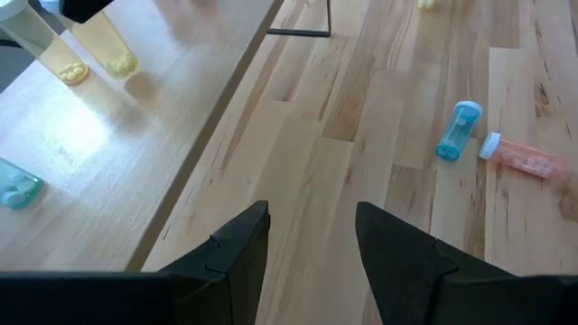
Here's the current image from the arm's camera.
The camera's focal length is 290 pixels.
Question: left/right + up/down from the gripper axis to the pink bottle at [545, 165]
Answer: Move the gripper 222 millimetres to the right and 36 millimetres down.

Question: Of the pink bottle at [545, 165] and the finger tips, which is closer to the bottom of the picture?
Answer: The finger tips are closer to the bottom edge than the pink bottle at [545, 165].

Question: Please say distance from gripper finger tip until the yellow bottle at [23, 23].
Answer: 230 millimetres away.

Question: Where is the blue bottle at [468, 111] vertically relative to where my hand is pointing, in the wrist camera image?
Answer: Shift 6 millimetres up to line up.

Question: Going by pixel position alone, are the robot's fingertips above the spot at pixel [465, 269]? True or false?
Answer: True.

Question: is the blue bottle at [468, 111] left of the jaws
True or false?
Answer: False.

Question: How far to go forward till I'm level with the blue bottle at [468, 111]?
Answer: Approximately 201 millimetres.

